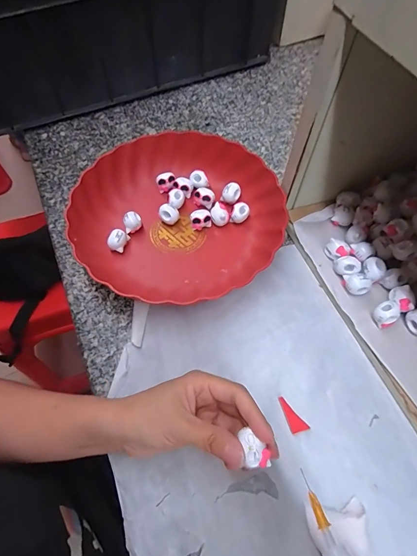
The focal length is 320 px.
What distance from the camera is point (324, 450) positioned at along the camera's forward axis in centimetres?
28.6

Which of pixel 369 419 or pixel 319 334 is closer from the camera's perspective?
pixel 369 419

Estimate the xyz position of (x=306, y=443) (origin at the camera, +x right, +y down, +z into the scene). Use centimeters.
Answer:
(8.8, 15.0, 28.7)

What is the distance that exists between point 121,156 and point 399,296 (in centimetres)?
35.9

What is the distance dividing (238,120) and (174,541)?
54.2 centimetres

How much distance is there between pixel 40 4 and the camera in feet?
1.297

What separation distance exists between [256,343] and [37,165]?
1.334ft

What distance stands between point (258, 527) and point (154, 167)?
1.347ft

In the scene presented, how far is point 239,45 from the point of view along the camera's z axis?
0.559 m

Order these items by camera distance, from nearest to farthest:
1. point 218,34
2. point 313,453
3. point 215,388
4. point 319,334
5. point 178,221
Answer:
point 215,388
point 313,453
point 319,334
point 178,221
point 218,34

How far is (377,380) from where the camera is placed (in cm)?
31.8

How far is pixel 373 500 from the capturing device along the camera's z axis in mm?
266

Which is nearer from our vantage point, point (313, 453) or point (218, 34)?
point (313, 453)

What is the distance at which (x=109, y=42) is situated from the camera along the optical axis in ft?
1.618

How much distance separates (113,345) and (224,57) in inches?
20.54

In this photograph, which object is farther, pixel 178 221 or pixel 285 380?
pixel 178 221

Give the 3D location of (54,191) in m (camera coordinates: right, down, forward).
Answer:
(-0.216, -0.121, 0.443)

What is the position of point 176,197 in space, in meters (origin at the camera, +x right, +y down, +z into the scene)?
(-0.041, -0.101, 0.407)

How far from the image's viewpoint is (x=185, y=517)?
10.11 inches

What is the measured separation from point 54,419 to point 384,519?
0.284 meters

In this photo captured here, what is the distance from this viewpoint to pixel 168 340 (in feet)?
1.089

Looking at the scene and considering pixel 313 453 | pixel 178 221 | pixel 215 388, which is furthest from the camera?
pixel 178 221

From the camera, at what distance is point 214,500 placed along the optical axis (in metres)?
0.263
